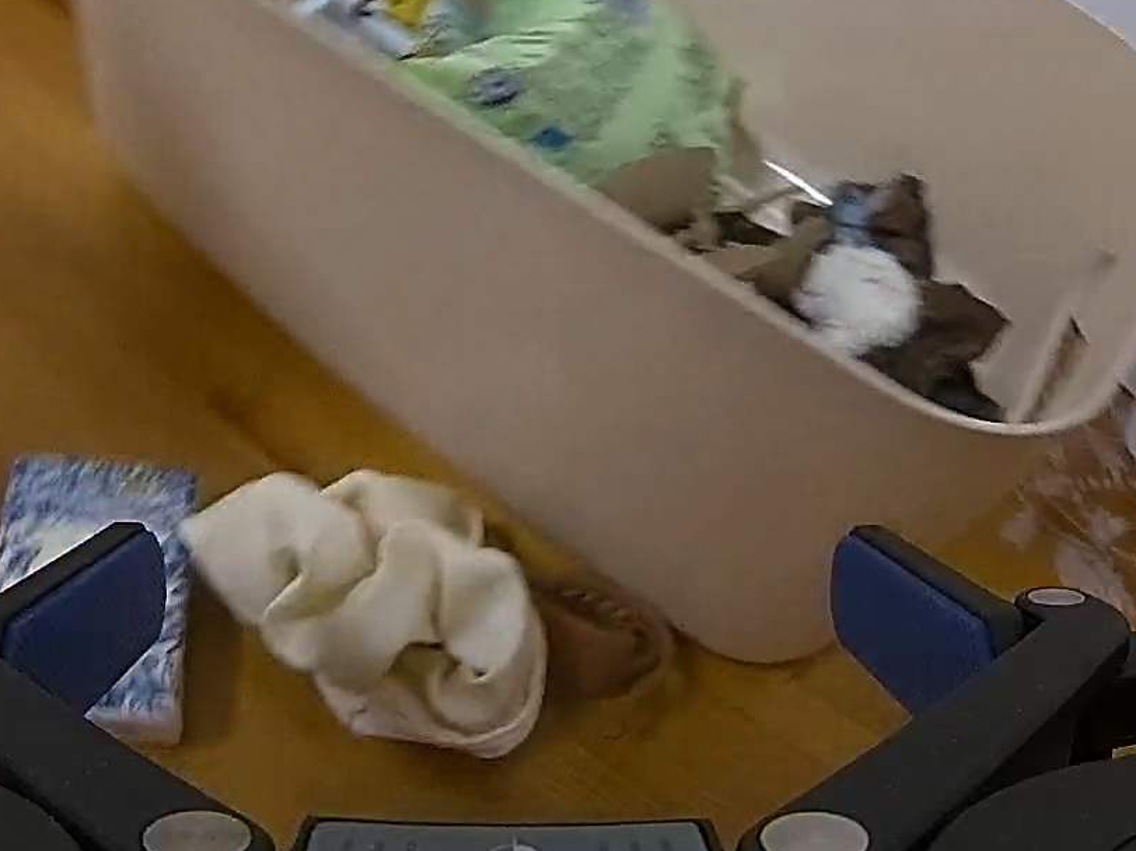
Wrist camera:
1. Which half of the photo would a careless crop have to discard to lose the blue-white tissue pack, right or left?
A. right B. left
B
2. Is it false that the crumpled cream cloth @ [395, 613] is smaller than the beige bin @ [591, 319] in real life?
A. no B. yes
A
